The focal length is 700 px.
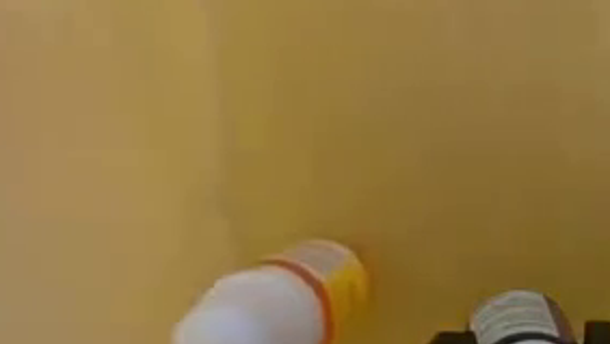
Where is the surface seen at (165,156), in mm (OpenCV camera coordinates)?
(-25, -2, 141)

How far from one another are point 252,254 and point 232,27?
0.042 m

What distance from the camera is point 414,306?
127 millimetres

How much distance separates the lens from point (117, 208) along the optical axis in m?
0.146

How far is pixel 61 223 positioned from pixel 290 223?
47 millimetres

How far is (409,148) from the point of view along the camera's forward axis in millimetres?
125

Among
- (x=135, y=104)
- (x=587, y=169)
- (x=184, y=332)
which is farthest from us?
(x=135, y=104)

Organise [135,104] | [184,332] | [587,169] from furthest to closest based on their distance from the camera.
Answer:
1. [135,104]
2. [587,169]
3. [184,332]

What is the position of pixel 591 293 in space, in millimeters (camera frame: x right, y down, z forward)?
(50, 21, 115)

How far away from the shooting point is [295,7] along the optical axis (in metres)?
0.130

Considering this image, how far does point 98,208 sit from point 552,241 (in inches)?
3.45

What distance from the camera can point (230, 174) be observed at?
0.137 meters

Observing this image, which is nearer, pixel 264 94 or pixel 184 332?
pixel 184 332

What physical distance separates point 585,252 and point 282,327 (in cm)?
5.6

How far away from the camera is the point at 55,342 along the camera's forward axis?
0.153 metres

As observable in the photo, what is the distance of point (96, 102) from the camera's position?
0.477 ft

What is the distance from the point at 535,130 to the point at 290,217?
48 millimetres

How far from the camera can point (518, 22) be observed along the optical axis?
11.7 centimetres

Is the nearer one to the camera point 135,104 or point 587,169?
point 587,169

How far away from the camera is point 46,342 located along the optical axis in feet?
0.506

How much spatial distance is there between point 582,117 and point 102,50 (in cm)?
9.0

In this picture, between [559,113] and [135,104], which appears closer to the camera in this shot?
[559,113]

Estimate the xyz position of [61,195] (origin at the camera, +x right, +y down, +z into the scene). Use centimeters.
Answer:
(-4.6, 0.5, 15.0)
